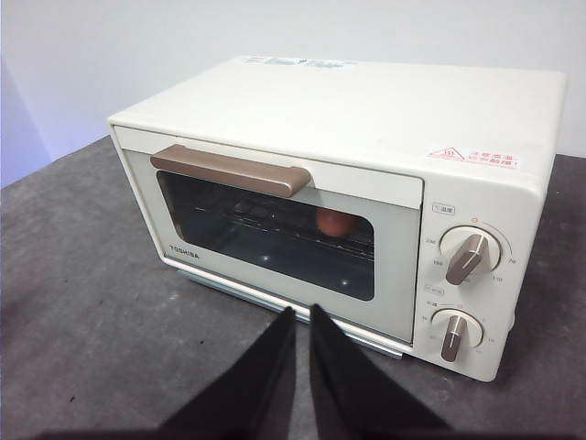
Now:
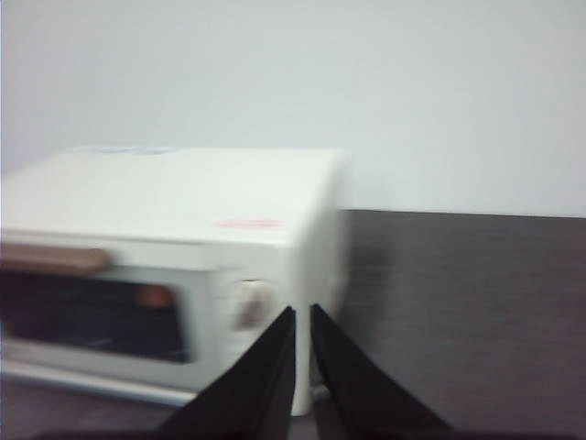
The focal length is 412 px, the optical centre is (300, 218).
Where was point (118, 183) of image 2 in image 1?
[303, 99]
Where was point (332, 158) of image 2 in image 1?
[564, 82]
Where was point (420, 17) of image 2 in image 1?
out of view
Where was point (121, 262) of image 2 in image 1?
[318, 185]
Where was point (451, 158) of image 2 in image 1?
out of view
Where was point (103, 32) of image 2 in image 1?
out of view
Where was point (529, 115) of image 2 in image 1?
out of view
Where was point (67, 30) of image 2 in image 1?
out of view
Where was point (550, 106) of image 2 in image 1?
out of view
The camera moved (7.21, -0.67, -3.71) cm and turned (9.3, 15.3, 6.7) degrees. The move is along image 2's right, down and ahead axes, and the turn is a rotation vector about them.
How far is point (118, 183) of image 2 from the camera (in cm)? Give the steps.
In image 1: (303, 99)
Lens distortion: small
With the camera's turn undone = (303, 99) rotated by (-9.3, -15.3, -6.7) degrees = (182, 173)
Parallax in x = 182 - 118 = 64 px
Pixels from centre = 182 - 300 = -118 px
Depth = (focal length * move right - pixels from centre * move ahead) / parallax = (412 * 7.21 - (-118) * (-3.71)) / 64 = (2970.52 - 437.78) / 64 = 2532.74 / 64 = 39.6 cm
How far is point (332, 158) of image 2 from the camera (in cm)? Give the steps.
In image 1: (564, 82)
Lens distortion: small
With the camera's turn undone = (564, 82) rotated by (-9.3, -15.3, -6.7) degrees = (411, 145)
Parallax in x = 411 - 332 = 79 px
Pixels from centre = 411 - 300 = 111 px
Depth = (focal length * move right - pixels from centre * move ahead) / parallax = (412 * 7.21 - 111 * (-3.71)) / 79 = (2970.52 - (-411.81)) / 79 = 3382.33 / 79 = 42.8 cm
